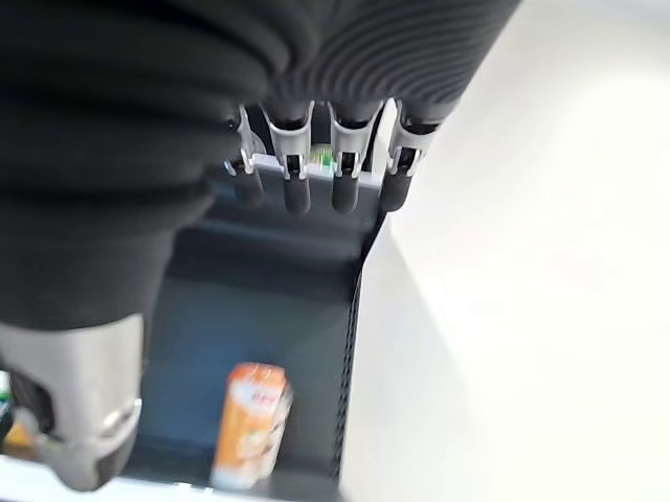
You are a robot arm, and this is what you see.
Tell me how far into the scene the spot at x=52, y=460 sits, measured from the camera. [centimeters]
7.1
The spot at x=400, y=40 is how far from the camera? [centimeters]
6.2
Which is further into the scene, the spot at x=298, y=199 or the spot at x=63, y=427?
spot at x=298, y=199
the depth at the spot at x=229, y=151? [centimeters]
6.1
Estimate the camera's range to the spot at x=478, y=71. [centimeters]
46.7
